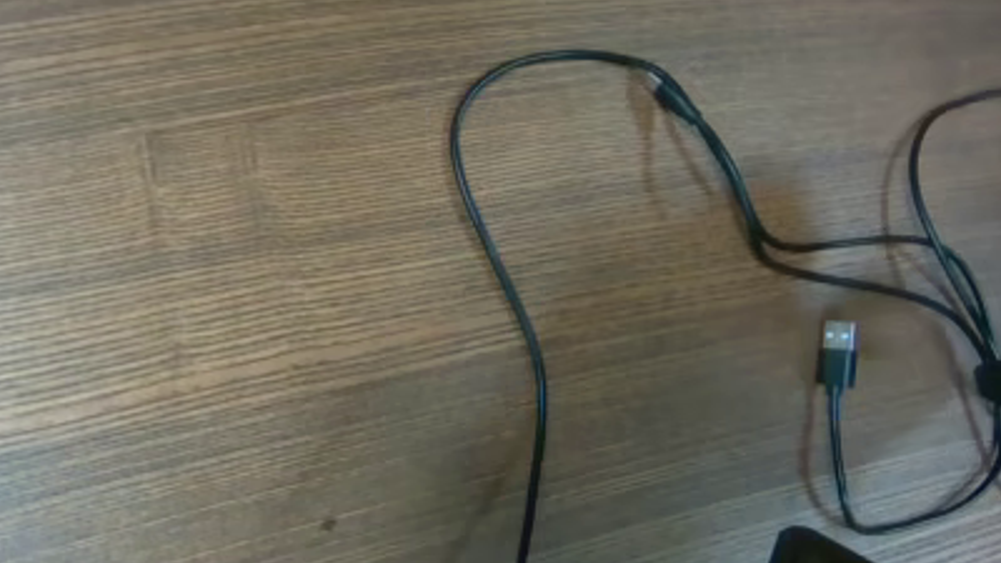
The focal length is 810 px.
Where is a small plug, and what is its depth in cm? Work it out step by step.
Pixel: (839, 344)
Endpoints: (838, 321), (838, 391)
Size in the image = 391 - 321 = 70 px
True size: about 3.1 cm
Distance from the camera = focal length * true size / size in the image = 810 * 3.1 / 70 = 35.9 cm
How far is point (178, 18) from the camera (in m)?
0.299
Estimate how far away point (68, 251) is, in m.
0.280
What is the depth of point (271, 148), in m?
0.303
